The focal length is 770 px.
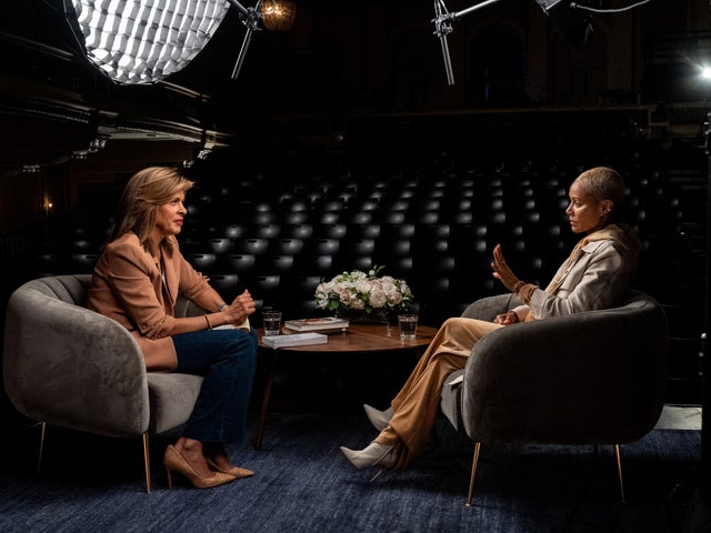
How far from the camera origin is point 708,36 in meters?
14.7

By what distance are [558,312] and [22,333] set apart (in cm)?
181

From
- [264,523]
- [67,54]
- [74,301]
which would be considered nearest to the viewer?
[264,523]

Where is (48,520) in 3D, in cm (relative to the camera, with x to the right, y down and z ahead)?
(-94, 78, 236)

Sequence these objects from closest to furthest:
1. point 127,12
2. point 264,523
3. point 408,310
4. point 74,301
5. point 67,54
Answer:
point 127,12, point 264,523, point 74,301, point 408,310, point 67,54

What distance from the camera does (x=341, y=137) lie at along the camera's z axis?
14.7 m

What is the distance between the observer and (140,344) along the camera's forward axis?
264 centimetres

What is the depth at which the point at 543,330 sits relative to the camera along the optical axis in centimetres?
240

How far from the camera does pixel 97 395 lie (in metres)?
2.55

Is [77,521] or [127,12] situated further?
[77,521]

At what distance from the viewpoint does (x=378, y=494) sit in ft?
8.51

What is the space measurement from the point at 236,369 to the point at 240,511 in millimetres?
506

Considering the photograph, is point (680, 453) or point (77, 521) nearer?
point (77, 521)

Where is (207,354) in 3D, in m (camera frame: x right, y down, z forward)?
(-0.52, 0.31, 2.72)

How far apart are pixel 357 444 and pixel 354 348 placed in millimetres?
444

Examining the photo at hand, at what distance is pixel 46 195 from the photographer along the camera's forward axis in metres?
13.1

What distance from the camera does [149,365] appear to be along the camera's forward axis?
2654 mm

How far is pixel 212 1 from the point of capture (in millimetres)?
1449

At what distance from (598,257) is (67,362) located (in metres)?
1.80

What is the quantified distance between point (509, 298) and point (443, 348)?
651 mm

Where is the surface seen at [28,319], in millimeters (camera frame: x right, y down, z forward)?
(-1115, 180, 2624)

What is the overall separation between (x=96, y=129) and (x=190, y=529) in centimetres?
691

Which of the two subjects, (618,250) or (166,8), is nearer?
(166,8)
